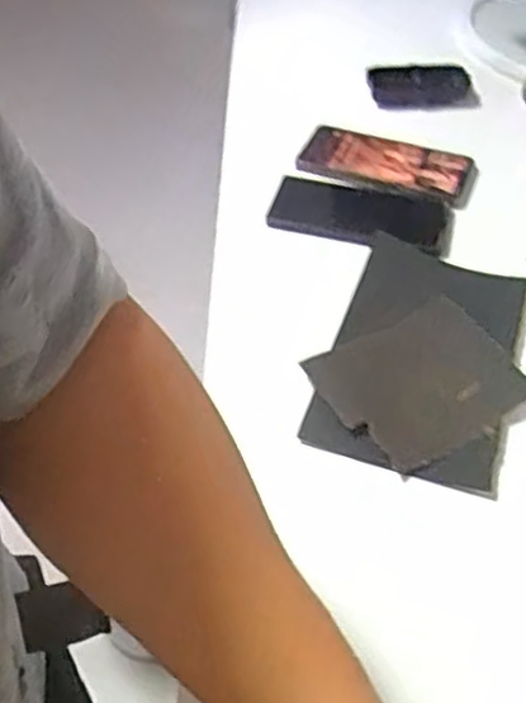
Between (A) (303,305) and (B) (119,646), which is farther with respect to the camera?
(B) (119,646)

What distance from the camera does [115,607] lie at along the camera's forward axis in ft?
1.004

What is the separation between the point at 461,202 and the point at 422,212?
4.7 centimetres

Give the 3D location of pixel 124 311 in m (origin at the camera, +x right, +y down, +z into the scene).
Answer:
(-0.055, -0.016, 0.315)

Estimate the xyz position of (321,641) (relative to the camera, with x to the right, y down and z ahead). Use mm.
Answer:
(22, 107, 289)

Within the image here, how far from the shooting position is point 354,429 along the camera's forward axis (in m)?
0.538

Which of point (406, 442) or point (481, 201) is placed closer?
point (406, 442)

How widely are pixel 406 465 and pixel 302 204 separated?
0.281m

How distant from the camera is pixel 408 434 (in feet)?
1.747

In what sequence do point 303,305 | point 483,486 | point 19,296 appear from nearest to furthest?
point 19,296, point 483,486, point 303,305

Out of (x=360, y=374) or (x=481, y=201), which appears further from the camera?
(x=481, y=201)

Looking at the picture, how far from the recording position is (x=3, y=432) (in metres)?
0.298

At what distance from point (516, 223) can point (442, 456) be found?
13.88 inches

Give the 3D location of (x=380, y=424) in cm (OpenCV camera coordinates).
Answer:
(8.1, 5.0, 53.9)

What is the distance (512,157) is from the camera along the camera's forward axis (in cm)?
79.1

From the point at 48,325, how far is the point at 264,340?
0.514 metres

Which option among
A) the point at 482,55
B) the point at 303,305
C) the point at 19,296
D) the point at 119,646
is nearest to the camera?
the point at 19,296

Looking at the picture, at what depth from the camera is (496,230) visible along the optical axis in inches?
31.10

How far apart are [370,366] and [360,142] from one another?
0.299 metres

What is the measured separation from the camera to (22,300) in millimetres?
257

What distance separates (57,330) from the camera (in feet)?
0.897

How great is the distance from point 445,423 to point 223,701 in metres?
0.292

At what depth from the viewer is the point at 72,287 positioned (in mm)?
281
